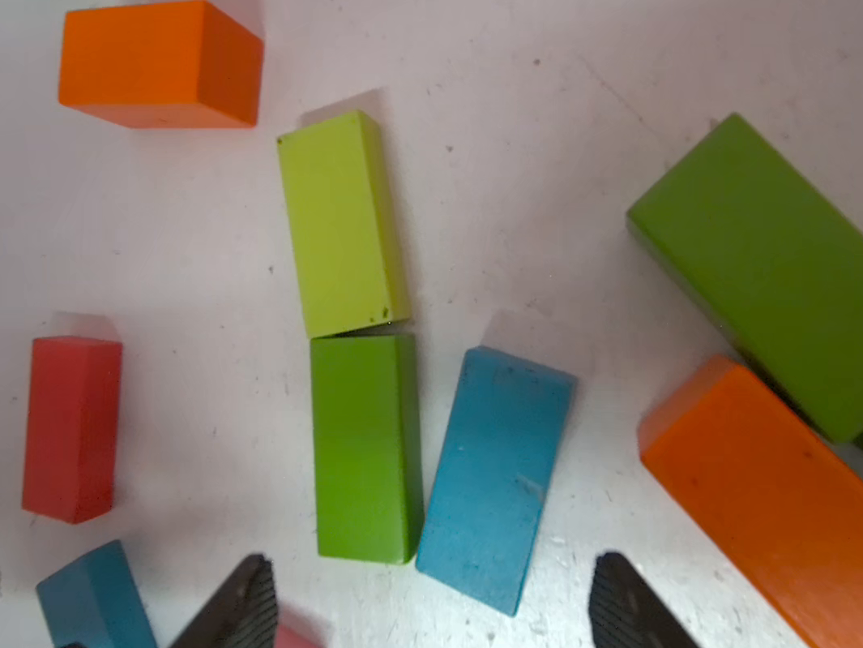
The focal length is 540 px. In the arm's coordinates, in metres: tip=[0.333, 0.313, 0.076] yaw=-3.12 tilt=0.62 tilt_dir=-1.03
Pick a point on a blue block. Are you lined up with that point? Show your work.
Blue block: at (495, 477)
Spot straight below the gripper: (509, 491)
Gap right in the image ≈ -0.004 m
Gap up in the image ≈ 0.003 m
Image right, in the arm's axes = (cos(yaw), sin(yaw)) = (cos(-3.12), sin(-3.12)) = (-1.000, -0.022)
Image up, in the arm's axes = (-sin(yaw), cos(yaw)) = (0.022, -1.000)
Move = gap right × image right + gap up × image up = -0.004 × (-1.000, -0.022) + 0.003 × (0.022, -1.000) = (0.004, -0.003) m
Goal = tip + move = (0.333, 0.313) + (0.004, -0.003) = (0.337, 0.310) m
Length of the move = √(0.004² + (-0.003)²) = 0.005 m
Lined up (within 0.02 m)? 0.005 < 0.02, so yes
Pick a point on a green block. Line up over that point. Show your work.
Green block: at (366, 450)
Spot straight below the gripper: (509, 491)
Gap right in the image ≈ -0.042 m
Gap up in the image ≈ 0.007 m
Image right, in the arm's axes = (cos(yaw), sin(yaw)) = (cos(-3.12), sin(-3.12)) = (-1.000, -0.022)
Image up, in the arm's axes = (-sin(yaw), cos(yaw)) = (0.022, -1.000)
Move = gap right × image right + gap up × image up = -0.042 × (-1.000, -0.022) + 0.007 × (0.022, -1.000) = (0.042, -0.006) m
Goal = tip + move = (0.333, 0.313) + (0.042, -0.006) = (0.375, 0.307) m
Length of the move = √(0.042² + (-0.006)²) = 0.042 m
Already lined up (within 0.02 m)? 0.042 ≥ 0.02, so no
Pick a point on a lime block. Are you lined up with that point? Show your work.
Lime block: at (343, 226)
Spot straight below the gripper: (509, 491)
Gap right in the image ≈ -0.049 m
Gap up in the image ≈ 0.067 m
Image right, in the arm's axes = (cos(yaw), sin(yaw)) = (cos(-3.12), sin(-3.12)) = (-1.000, -0.022)
Image up, in the arm's axes = (-sin(yaw), cos(yaw)) = (0.022, -1.000)
Move = gap right × image right + gap up × image up = -0.049 × (-1.000, -0.022) + 0.067 × (0.022, -1.000) = (0.050, -0.066) m
Goal = tip + move = (0.333, 0.313) + (0.050, -0.066) = (0.383, 0.247) m
Length of the move = √(0.050² + (-0.066)²) = 0.083 m
Lined up (within 0.02 m)? 0.083 ≥ 0.02, so no
